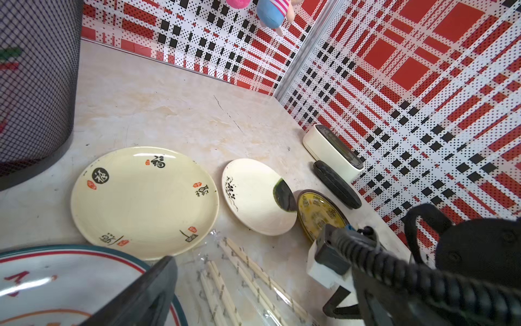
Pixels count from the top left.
To centre the white plate near column 145, row 196, which direction would be productive to pan, right or left?
left
If the white plate near column 145, row 196 were pushed to the left in the image, would it end up nearer the photo's centre?
no
